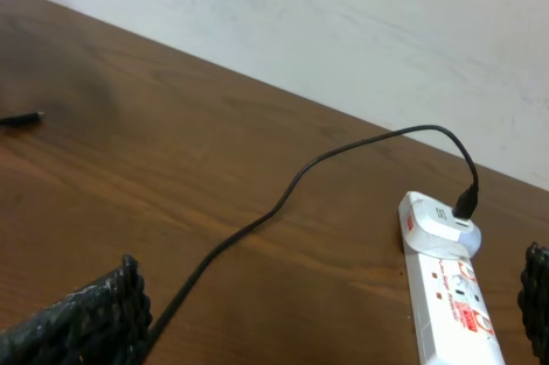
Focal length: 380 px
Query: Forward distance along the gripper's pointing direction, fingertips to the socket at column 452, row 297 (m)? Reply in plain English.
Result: Projected onto the approach axis, the distance from the fingertips to the socket at column 452, row 297 comes to 0.166 meters.
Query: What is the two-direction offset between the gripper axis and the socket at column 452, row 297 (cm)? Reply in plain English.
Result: The sideways and vertical offset from the gripper's axis to the socket at column 452, row 297 is 10.4 centimeters right and 16.6 centimeters down.
